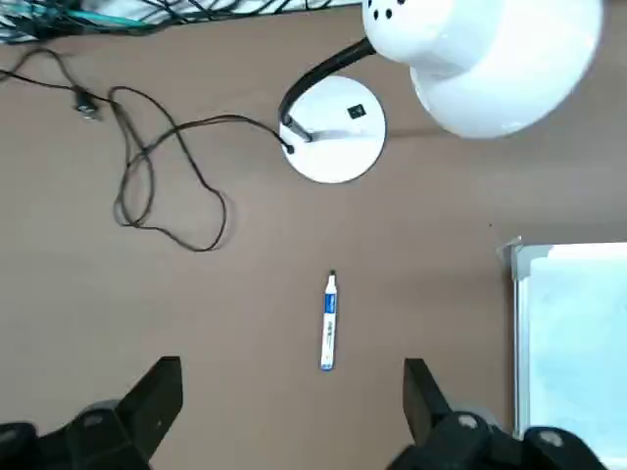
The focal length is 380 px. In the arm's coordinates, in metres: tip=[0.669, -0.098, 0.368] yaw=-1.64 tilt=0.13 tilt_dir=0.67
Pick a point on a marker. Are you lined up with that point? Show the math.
Marker: pixel (329, 315)
Going straight down, the gripper lands at: (336, 268)
Error right in the picture ≈ -0.009 m
Error up in the picture ≈ -0.063 m
Picture right, in the arm's axes = (cos(yaw), sin(yaw)) = (cos(-1.64), sin(-1.64)) = (-0.069, -0.998)
Picture up, in the arm's axes = (-sin(yaw), cos(yaw)) = (0.998, -0.069)
Move = error right × picture right + error up × picture up = -0.009 × (-0.069, -0.998) + (-0.063) × (0.998, -0.069) = (-0.062, 0.013) m
Goal = tip + move = (0.669, -0.098) + (-0.062, 0.013) = (0.607, -0.085) m
Distance to move = √((-0.062)² + 0.013²) = 0.063 m
Lined up (within 0.02 m)? 0.063 ≥ 0.02, so no
